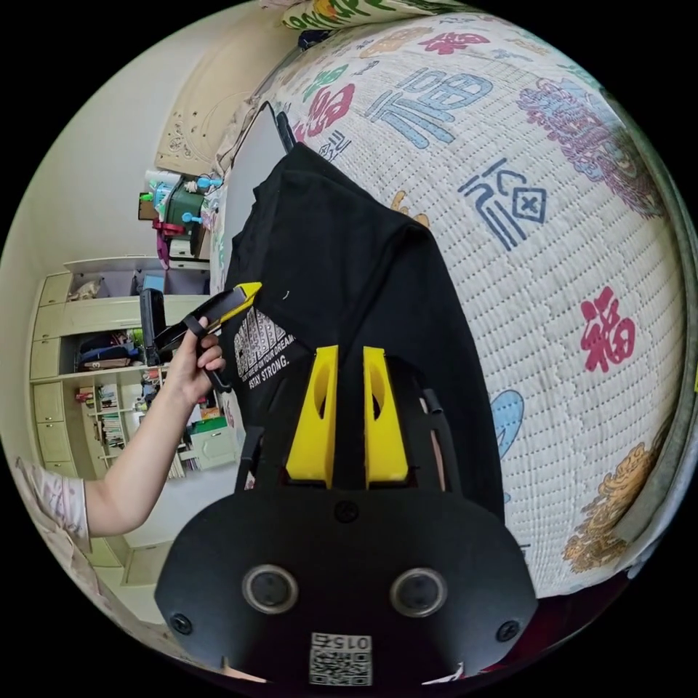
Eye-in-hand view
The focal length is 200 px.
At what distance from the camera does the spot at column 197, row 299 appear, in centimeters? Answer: 319.7 cm
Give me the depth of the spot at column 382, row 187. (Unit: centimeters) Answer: 24.4 cm
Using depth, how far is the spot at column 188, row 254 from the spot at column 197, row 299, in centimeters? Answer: 115.2 cm
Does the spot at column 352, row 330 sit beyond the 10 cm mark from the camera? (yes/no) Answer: yes
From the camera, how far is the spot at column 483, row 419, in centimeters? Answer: 19.0 cm
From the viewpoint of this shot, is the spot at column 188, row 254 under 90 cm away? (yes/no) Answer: no
